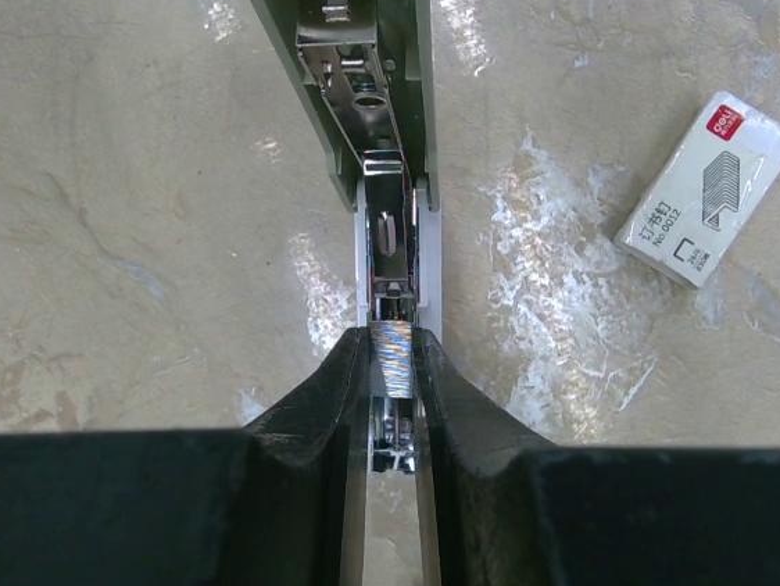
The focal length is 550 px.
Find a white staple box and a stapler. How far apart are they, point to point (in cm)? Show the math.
White staple box: at (708, 186), depth ~ 16.6 cm
Stapler: at (346, 65), depth ~ 8.9 cm
Gap in the image plane ~ 10.4 cm
Depth gap = 16.6 - 8.9 = 7.7 cm
Distance = sqrt(gap in the image plane**2 + depth gap**2) = sqrt(10.4**2 + 7.7**2) = 12.9 cm
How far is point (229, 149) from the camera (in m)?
0.195
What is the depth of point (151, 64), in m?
0.193
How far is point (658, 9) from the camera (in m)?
0.176
